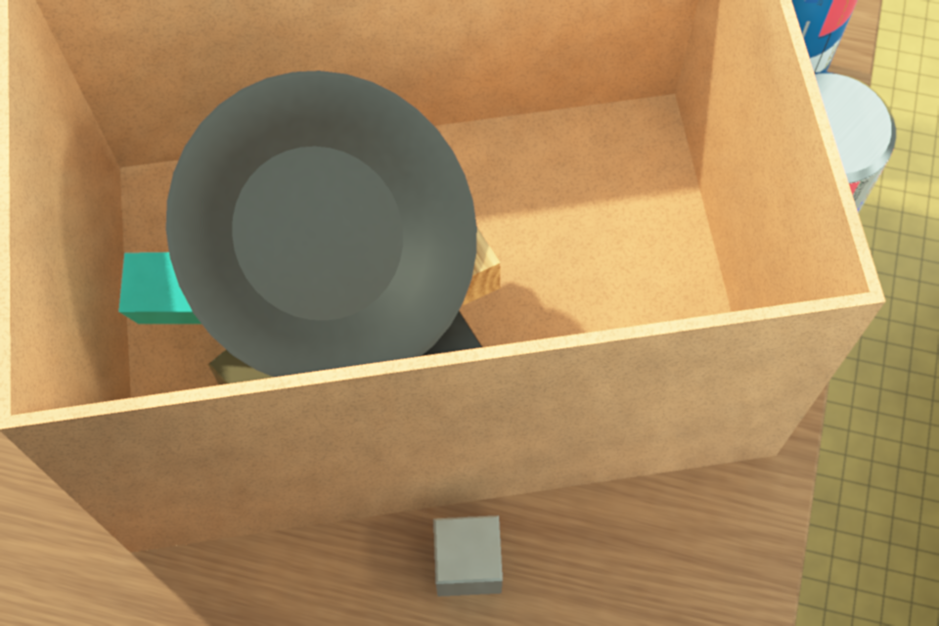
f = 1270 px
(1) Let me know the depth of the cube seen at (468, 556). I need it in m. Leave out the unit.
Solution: 0.691
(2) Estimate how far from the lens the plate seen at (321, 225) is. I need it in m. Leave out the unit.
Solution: 0.653
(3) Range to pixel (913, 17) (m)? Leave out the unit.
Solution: 1.752
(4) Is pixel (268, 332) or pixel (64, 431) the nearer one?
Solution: pixel (64, 431)
